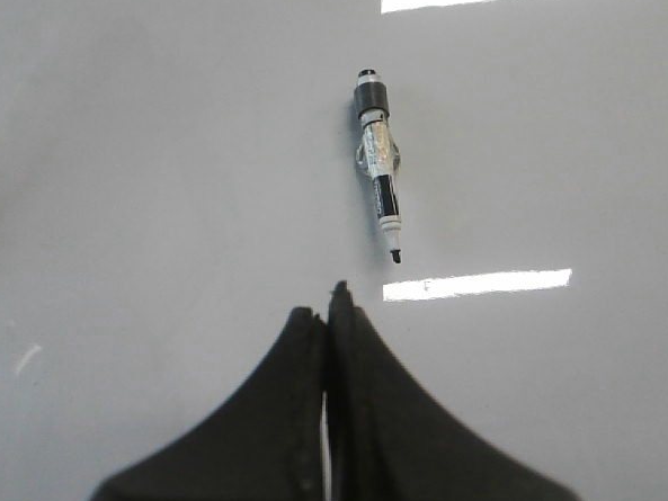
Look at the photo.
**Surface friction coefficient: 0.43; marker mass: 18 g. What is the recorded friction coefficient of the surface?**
The recorded friction coefficient of the surface is 0.43.

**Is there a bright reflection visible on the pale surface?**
Yes, there is.

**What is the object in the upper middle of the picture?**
A marker.

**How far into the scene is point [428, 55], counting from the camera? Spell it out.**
four hundred five millimetres

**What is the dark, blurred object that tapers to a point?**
It appears to be part of the gripper that carries the camera.

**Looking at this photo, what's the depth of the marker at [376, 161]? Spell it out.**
three hundred sixty-six millimetres

